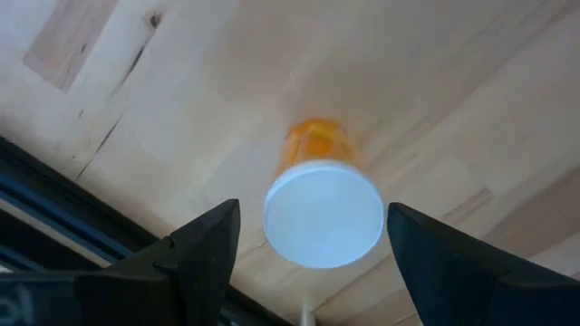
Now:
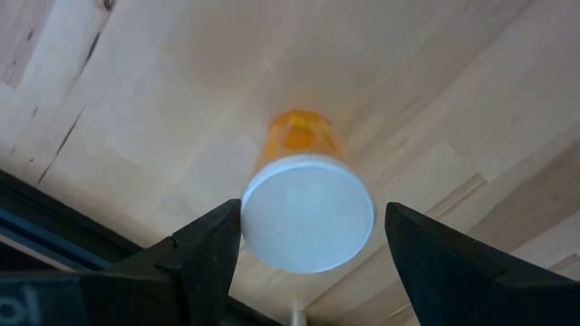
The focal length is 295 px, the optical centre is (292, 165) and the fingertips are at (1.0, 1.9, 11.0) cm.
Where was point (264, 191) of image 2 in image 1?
[284, 193]
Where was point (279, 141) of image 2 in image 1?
[300, 147]
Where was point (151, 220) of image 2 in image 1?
[175, 216]
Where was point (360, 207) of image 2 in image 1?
[371, 211]
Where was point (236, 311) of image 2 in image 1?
[249, 308]
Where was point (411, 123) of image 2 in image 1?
[423, 138]
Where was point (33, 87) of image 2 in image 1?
[81, 92]
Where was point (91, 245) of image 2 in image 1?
[120, 237]
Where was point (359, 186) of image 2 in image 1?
[371, 191]
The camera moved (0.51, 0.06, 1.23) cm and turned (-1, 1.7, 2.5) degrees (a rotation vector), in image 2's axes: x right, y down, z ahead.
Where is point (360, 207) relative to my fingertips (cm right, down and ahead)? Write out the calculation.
In image 1: (371, 211)
Lens distortion: small
With the camera's turn undone = (371, 211) rotated by (1, -1.7, -2.5) degrees = (363, 202)
Disparity in y = 202 - 207 = -5 px, too small to triangulate
Depth: about 9.4 cm
Right of the camera = (x - centre x) * depth / focal length = (360 - 292) * 9.4 / 295 = 2.2 cm
Down from the camera = (y - centre y) * depth / focal length = (207 - 165) * 9.4 / 295 = 1.3 cm
Offset = (right, down, depth) - fingertips = (2.2, 1.3, 9.4) - (1.0, 1.9, 11.0) = (1.2, -0.6, -1.6) cm
Between the fingers? maybe
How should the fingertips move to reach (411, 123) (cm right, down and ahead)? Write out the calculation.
In image 1: (423, 138)
Lens distortion: small
With the camera's turn undone = (423, 138) rotated by (1, -1.7, -2.5) degrees = (412, 128)
Disparity in y = 128 - 123 = 5 px, too small to triangulate
Depth: about 14.8 cm
Right of the camera = (x - centre x) * depth / focal length = (411 - 292) * 14.8 / 295 = 6.0 cm
Down from the camera = (y - centre y) * depth / focal length = (123 - 165) * 14.8 / 295 = -2.1 cm
Offset = (right, down, depth) - fingertips = (6.0, -2.1, 14.8) - (1.0, 1.9, 11.0) = (5.0, -4.0, 3.8) cm
Between the fingers? no
